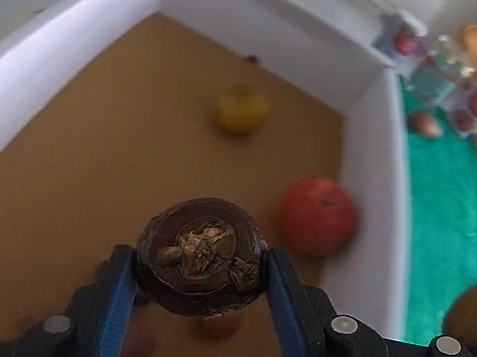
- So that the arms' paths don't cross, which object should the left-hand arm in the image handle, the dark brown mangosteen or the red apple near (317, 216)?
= the dark brown mangosteen
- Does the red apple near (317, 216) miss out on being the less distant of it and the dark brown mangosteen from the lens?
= yes
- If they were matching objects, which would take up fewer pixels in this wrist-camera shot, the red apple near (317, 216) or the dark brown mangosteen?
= the red apple
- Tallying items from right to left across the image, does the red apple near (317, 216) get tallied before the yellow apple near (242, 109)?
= yes
